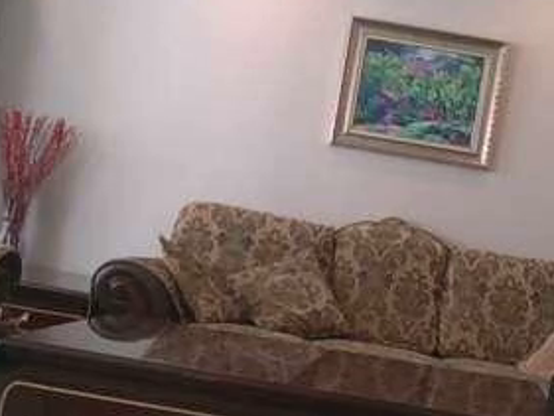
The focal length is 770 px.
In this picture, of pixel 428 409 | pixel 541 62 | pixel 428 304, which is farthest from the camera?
pixel 541 62

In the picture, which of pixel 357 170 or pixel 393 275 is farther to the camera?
pixel 357 170

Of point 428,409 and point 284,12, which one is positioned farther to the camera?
point 284,12

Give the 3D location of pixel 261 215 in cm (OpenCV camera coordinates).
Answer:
(-6.6, 4.0, 363.4)

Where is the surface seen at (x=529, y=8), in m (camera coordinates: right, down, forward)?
(1.260, -0.993, 3.814)

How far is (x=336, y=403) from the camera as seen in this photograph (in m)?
1.731

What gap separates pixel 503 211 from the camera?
12.368 feet

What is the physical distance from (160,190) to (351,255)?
3.465ft

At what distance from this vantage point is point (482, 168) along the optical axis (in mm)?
3792

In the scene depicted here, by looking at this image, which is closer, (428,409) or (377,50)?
(428,409)

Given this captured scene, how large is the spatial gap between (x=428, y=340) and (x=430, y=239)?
0.484m

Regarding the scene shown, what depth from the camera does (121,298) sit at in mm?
3022

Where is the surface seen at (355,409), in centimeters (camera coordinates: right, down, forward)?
(18.0, 46.0, 173.1)

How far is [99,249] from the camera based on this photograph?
3.986 meters

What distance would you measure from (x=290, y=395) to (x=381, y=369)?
53.2 centimetres

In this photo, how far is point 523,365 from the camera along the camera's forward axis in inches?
128.22

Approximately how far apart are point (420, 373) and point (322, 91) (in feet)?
6.447

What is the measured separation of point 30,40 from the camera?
4.088 meters

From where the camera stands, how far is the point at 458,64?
3826 millimetres

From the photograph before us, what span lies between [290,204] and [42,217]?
4.114 ft

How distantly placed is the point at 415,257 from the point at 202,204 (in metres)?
1.020

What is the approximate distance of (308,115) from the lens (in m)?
3.910

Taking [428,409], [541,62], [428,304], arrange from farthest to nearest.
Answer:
[541,62], [428,304], [428,409]
